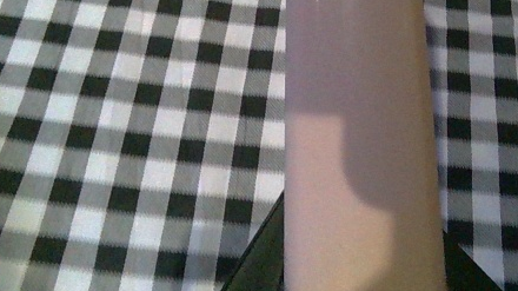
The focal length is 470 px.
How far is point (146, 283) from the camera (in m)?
0.160
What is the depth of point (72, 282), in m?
0.158
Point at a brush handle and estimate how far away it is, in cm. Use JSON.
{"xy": [359, 75], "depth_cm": 7.4}
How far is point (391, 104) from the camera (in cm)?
7.3
